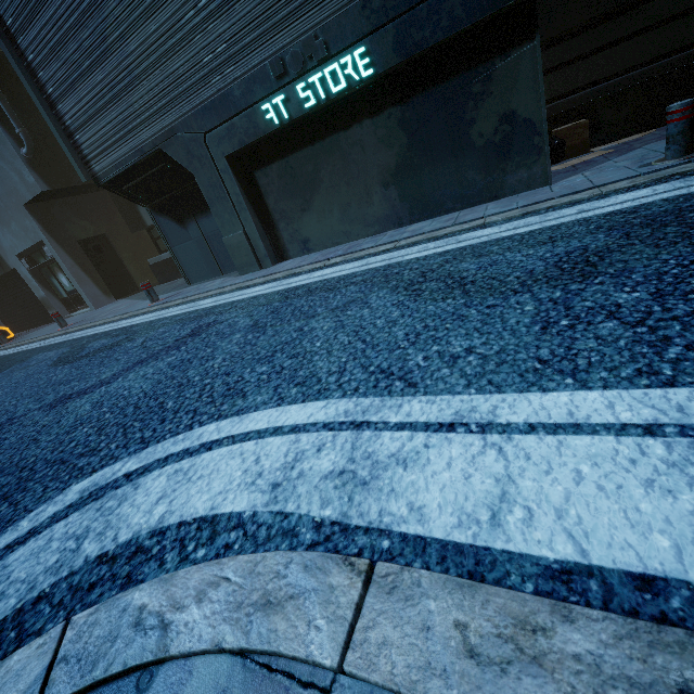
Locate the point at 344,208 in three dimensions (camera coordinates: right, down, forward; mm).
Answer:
(-50, -2545, 6387)

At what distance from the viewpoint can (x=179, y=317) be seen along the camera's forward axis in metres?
6.12

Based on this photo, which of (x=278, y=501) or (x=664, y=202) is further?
(x=664, y=202)

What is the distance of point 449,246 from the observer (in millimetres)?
4125

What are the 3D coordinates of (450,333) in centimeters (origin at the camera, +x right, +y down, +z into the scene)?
(67, -9, 224)

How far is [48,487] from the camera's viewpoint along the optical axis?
7.41ft

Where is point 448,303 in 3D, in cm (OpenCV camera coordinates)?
(78, -34, 268)

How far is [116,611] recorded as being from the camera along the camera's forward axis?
4.04ft

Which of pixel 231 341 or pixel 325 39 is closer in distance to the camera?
pixel 231 341

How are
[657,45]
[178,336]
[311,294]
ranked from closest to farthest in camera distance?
[311,294] → [178,336] → [657,45]

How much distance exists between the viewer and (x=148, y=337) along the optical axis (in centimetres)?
546

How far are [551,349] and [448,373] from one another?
51cm

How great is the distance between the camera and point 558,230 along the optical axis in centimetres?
330

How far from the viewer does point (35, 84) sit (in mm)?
7273

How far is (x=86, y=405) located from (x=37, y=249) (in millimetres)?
14275

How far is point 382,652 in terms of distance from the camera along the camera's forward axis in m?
0.87

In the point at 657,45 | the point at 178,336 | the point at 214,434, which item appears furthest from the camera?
the point at 657,45

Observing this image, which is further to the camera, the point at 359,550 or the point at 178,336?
the point at 178,336

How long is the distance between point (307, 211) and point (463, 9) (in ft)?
11.9

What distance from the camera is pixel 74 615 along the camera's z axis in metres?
1.34

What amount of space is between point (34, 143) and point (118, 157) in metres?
6.77

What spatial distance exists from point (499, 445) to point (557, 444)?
195 millimetres

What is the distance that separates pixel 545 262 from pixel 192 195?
8.12 metres
